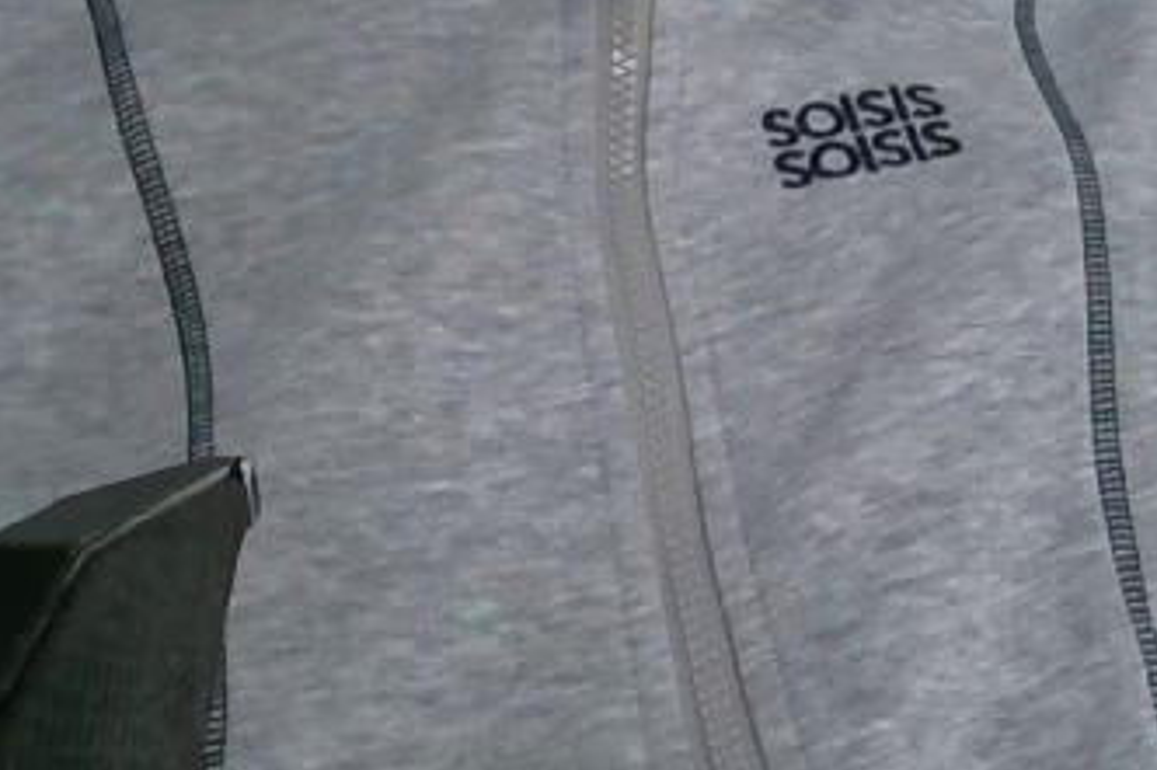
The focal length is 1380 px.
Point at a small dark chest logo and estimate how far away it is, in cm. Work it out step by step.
Location: (872, 130)
Endpoints: (777, 149), (944, 116)
Apparent size = sqrt((944 - 777)^2 + (149 - 116)^2) = 170 px
Real size: about 3.9 cm
Depth = focal length * real size / apparent size = 1380 * 3.9 / 170 = 31.7 cm
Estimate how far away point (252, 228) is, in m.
0.269
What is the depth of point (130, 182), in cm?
27.4
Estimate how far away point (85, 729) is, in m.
0.074
